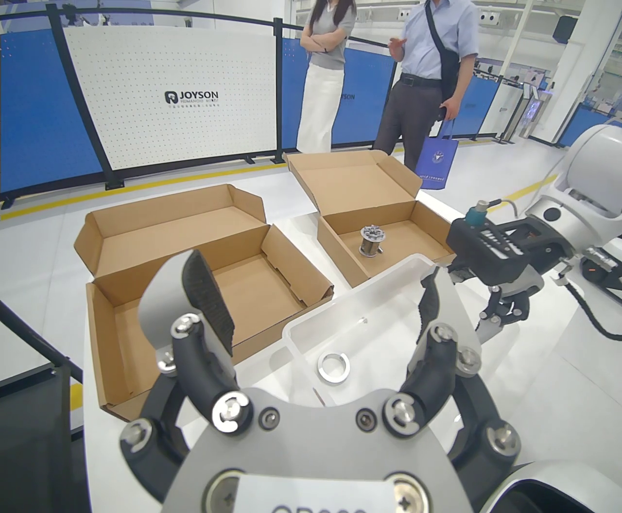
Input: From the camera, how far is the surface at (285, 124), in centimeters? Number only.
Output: 207.9
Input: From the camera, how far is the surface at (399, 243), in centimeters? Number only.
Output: 59.5
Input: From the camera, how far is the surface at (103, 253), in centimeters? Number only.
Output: 44.6
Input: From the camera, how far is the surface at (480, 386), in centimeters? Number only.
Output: 7.7
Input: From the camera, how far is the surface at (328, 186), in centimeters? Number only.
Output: 62.7
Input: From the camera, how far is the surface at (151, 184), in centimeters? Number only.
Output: 182.2
